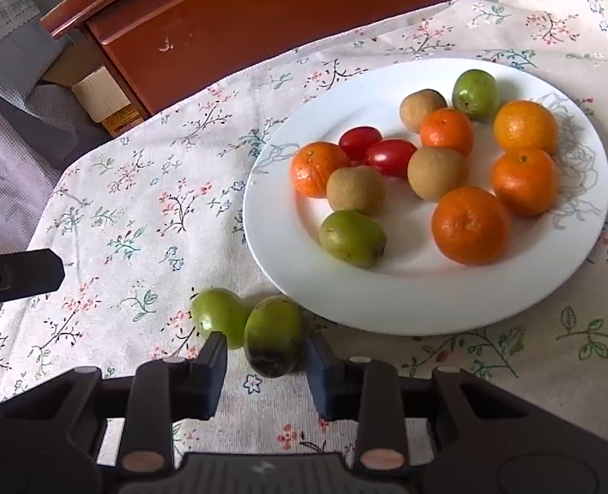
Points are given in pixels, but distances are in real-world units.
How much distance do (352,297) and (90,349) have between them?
0.170 m

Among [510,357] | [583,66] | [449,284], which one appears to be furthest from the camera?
[583,66]

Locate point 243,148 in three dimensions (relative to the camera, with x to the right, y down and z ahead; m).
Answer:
(-0.044, -0.074, 0.295)

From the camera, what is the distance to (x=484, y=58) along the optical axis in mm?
251

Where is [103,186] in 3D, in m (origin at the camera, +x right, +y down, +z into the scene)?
(-0.194, -0.060, 0.360)

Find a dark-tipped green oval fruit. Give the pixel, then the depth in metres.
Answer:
(272, 336), 0.144 metres

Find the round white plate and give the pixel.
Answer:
[403, 306]

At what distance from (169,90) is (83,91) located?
219 millimetres

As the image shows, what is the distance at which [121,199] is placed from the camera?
0.327 meters

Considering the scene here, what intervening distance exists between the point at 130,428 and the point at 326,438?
0.103m

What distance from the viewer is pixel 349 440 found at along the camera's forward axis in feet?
0.473

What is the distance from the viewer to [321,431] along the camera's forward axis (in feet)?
0.494

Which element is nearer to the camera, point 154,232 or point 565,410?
point 565,410

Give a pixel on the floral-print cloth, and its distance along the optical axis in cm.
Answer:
(159, 218), 28.6 cm

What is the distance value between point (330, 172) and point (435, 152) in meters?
0.055

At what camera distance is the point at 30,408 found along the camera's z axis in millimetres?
65

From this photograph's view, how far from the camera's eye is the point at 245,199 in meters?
0.233

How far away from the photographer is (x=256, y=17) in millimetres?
323

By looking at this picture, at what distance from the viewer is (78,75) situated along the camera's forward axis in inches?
20.41

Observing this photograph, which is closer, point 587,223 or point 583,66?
point 587,223
